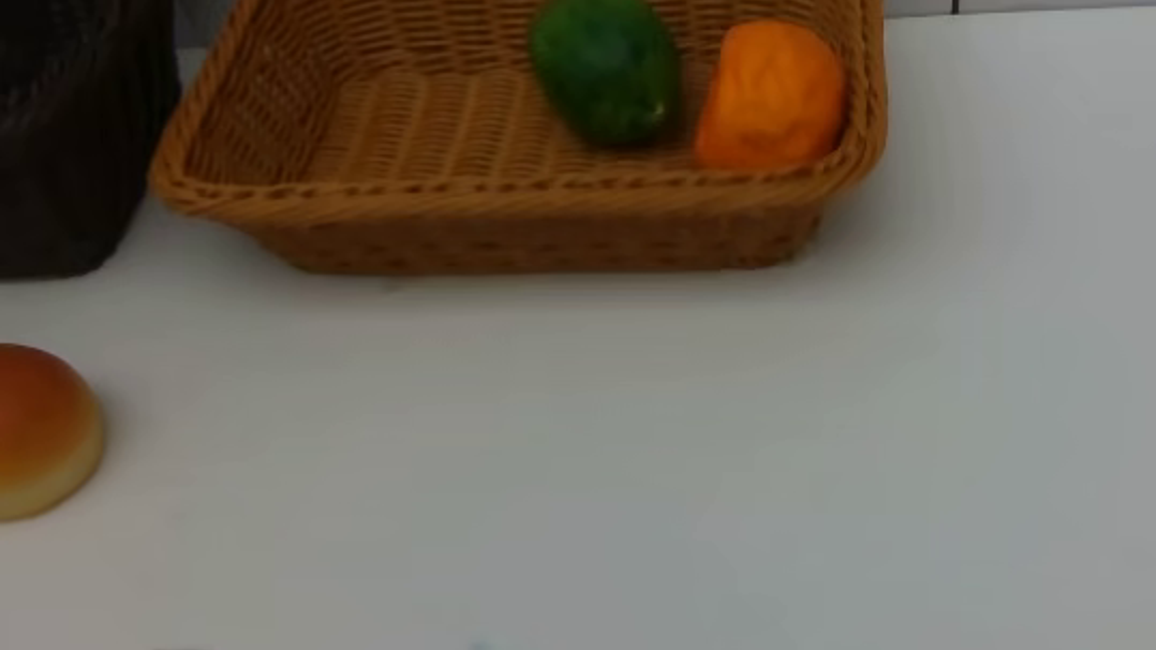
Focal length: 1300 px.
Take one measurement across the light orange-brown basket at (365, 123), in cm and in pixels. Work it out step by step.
Physical size ≈ 30.2 cm
Edges: (169, 125), (885, 89)
Apparent size = √((885 - 169)² + (125 - 89)²) = 717 px
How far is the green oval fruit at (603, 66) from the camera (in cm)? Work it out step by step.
Physical size ≈ 6.5 cm
Edges: (546, 95), (669, 34)
Apparent size = √((669 - 546)² + (95 - 34)²) = 137 px
Distance = focal length · physical size / apparent size = 1300 · 6.5 / 137 = 61.7 cm
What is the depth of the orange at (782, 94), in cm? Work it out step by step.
Physical size ≈ 5.9 cm
Edges: (708, 94), (843, 94)
Apparent size = 843 - 708 = 135 px
Distance = focal length · physical size / apparent size = 1300 · 5.9 / 135 = 56.8 cm
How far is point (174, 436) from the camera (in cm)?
53.3
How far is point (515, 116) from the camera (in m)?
0.664
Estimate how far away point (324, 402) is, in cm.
54.0
